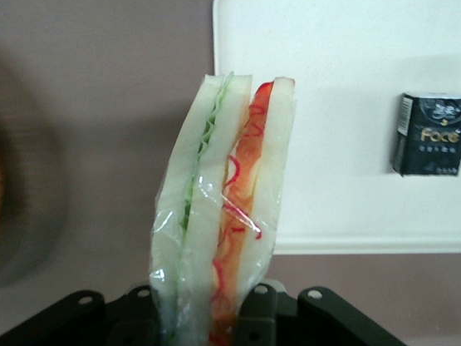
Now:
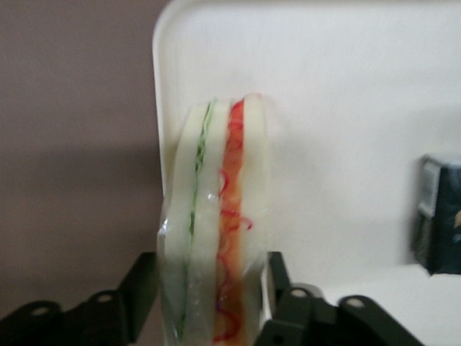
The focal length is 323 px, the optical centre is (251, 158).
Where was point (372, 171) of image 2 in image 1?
[365, 104]
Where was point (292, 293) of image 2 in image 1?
on the gripper
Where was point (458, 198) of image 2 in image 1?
[423, 121]
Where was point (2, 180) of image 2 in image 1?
[93, 109]
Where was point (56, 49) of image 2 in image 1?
[138, 8]
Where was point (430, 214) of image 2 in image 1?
[404, 134]
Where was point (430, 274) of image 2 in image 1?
[402, 175]
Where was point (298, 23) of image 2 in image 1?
out of view
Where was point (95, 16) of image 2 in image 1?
out of view
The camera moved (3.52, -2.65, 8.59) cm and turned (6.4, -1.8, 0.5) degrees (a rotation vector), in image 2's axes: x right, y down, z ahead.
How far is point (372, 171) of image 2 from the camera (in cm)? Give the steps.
Same point in image 1: (365, 104)
Lens distortion: small
With the camera's turn undone = (365, 104) rotated by (-6.4, 1.8, -0.5) degrees = (375, 139)
Shift in y = 139 - 171 = -32 px
Pixels from centre = 139 - 158 = -19 px
Depth = (focal length * move down - pixels from centre * move ahead) / shift = (323 * (-2.65) - (-19) * 8.59) / (-32) = (-855.95 - (-163.21)) / (-32) = -692.74 / (-32) = 21.6 cm
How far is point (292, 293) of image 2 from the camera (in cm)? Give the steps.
Same point in image 1: it moves with the camera, so can't triangulate
Depth by eye ~ 11.7 cm
